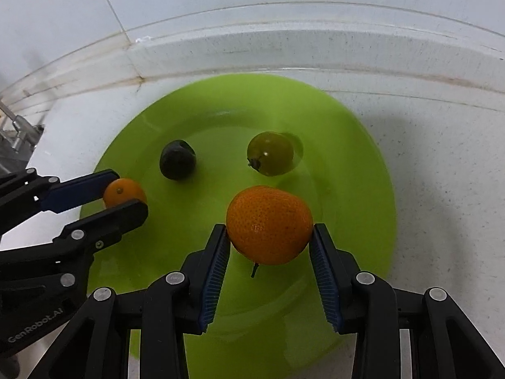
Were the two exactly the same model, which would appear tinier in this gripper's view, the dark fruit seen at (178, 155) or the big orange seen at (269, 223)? the dark fruit
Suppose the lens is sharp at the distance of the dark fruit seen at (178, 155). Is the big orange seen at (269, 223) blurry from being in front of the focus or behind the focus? in front of the focus
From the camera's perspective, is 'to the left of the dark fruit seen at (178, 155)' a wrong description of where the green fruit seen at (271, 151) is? yes
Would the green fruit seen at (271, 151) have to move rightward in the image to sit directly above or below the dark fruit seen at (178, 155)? no
